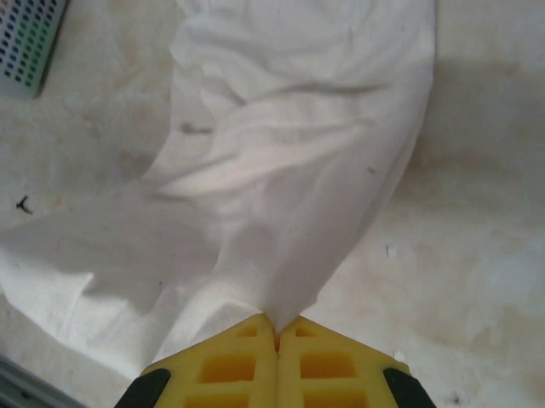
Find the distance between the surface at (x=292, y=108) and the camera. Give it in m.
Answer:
0.278 meters
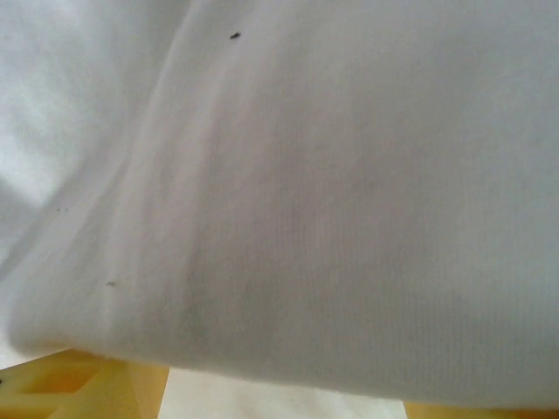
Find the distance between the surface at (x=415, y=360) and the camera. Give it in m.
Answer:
0.064 meters
